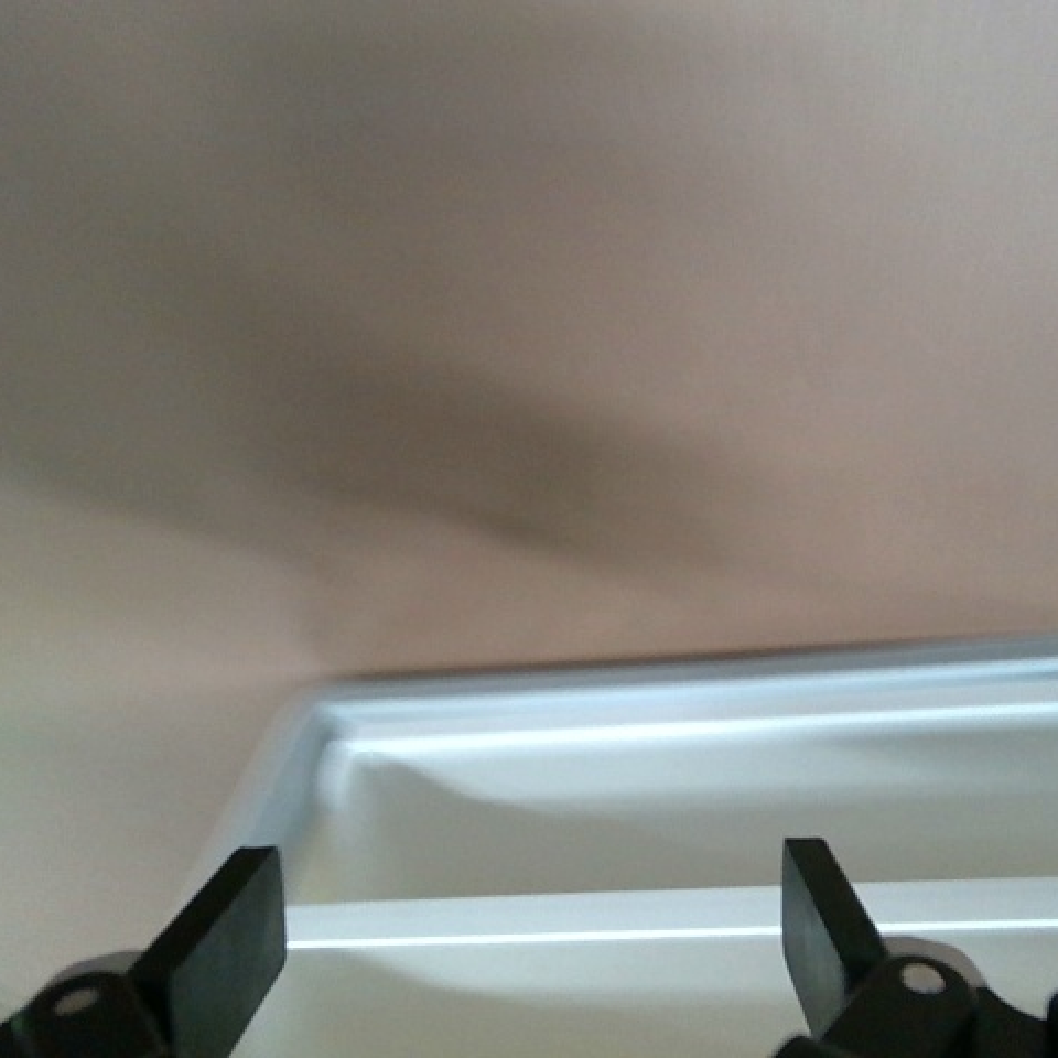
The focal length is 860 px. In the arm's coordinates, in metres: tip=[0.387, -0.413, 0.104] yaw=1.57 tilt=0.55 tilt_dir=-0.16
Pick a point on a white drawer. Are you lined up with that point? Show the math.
White drawer: pixel (759, 799)
Spot straight below the gripper: (588, 526)
Error right in the picture ≈ 0.056 m
Error up in the picture ≈ -0.082 m
Picture right, in the arm's axes = (cos(yaw), sin(yaw)) = (cos(1.57), sin(1.57)) = (0.001, 1.000)
Picture up, in the arm's axes = (-sin(yaw), cos(yaw)) = (-1.000, 0.001)
Move = error right × picture right + error up × picture up = 0.056 × (0.001, 1.000) + (-0.082) × (-1.000, 0.001) = (0.082, 0.056) m
New position = tip + move = (0.387, -0.413) + (0.082, 0.056) = (0.469, -0.357) m
Length of the move = √(0.082² + 0.056²) = 0.099 m
Lined up (within 0.02 m)? 0.099 ≥ 0.02, so no
